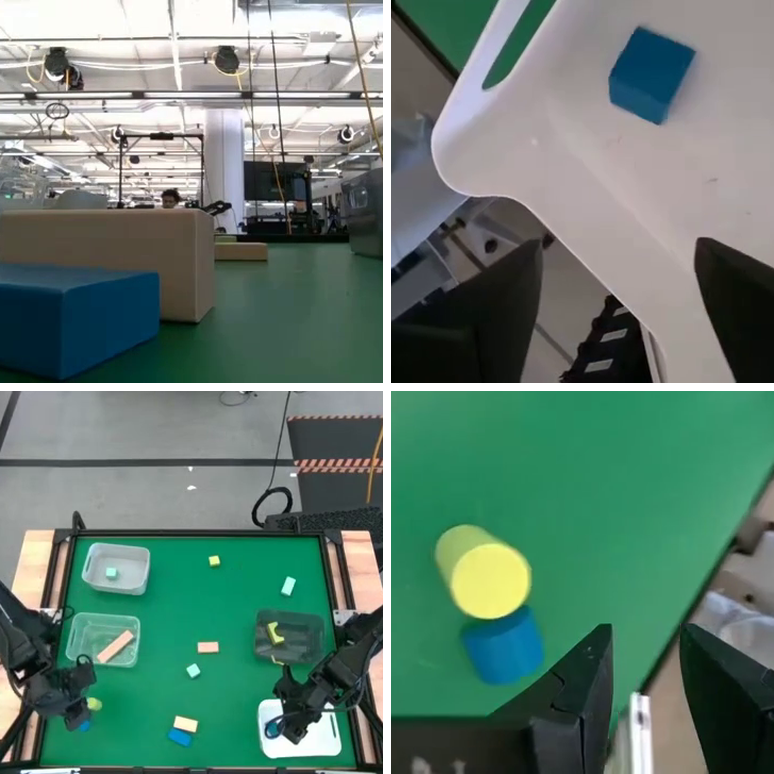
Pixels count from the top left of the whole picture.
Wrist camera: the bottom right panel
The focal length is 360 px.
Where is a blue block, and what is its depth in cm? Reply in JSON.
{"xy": [504, 644], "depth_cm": 17.8}
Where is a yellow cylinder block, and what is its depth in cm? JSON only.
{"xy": [485, 574], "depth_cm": 12.7}
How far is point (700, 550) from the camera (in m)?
0.26
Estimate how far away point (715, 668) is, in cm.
7.4
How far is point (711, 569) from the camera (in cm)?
27.2
